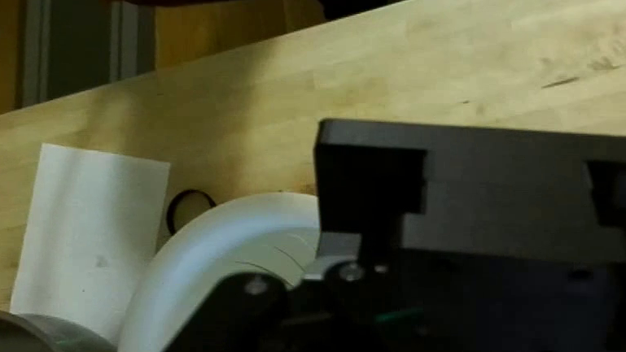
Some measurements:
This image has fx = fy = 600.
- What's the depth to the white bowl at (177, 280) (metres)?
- Around 0.484m.
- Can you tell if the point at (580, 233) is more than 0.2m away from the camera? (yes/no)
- no
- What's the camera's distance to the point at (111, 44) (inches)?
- The camera is 76.5in from the point at (111, 44).
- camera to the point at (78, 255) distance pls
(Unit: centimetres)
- About 70.3cm from the camera.
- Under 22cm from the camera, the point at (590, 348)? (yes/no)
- yes
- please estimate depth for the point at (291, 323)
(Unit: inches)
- I'd say 4.5in.
